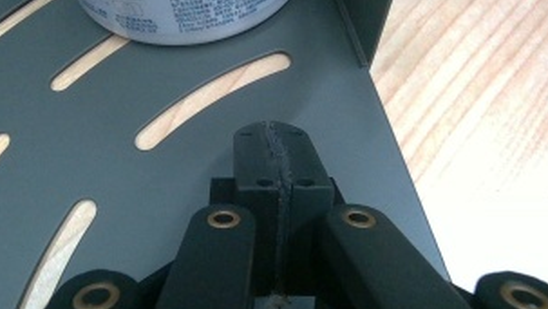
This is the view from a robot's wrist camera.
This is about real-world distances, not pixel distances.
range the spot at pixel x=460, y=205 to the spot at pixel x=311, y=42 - 6.6 centimetres.
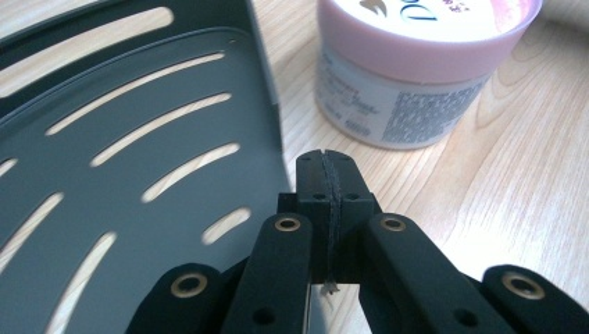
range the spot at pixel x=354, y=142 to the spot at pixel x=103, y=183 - 13.9 centimetres.
